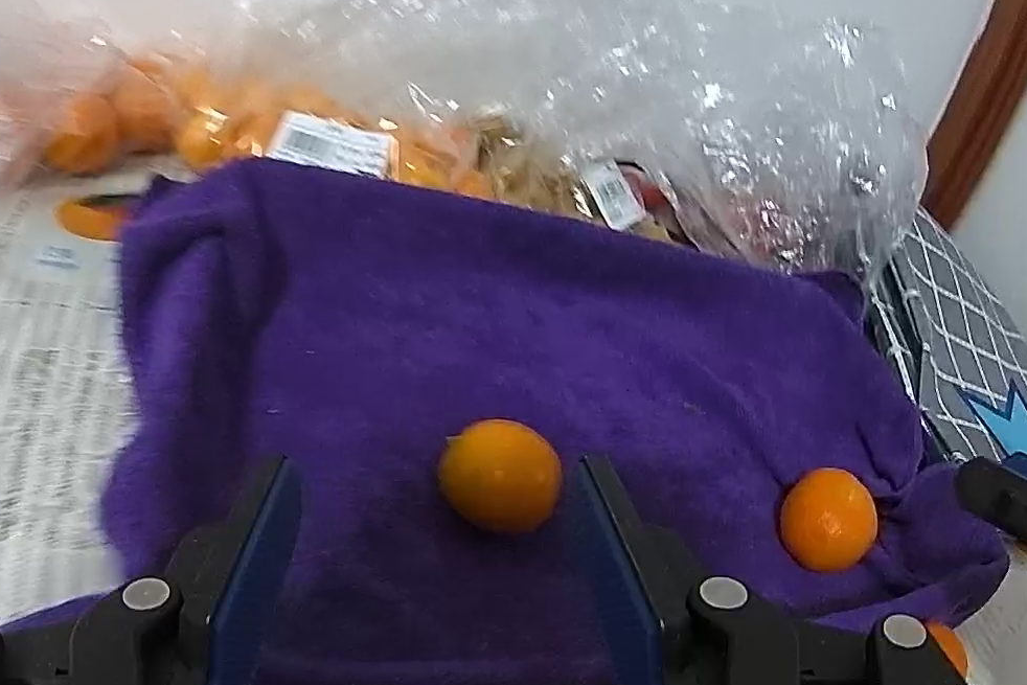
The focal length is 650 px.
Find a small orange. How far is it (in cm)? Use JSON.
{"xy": [500, 475], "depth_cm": 17.0}
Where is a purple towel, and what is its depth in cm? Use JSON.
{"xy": [498, 334], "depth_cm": 26.2}
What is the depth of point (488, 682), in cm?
11.4
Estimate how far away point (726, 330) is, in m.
0.313
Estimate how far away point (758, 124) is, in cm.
36.4
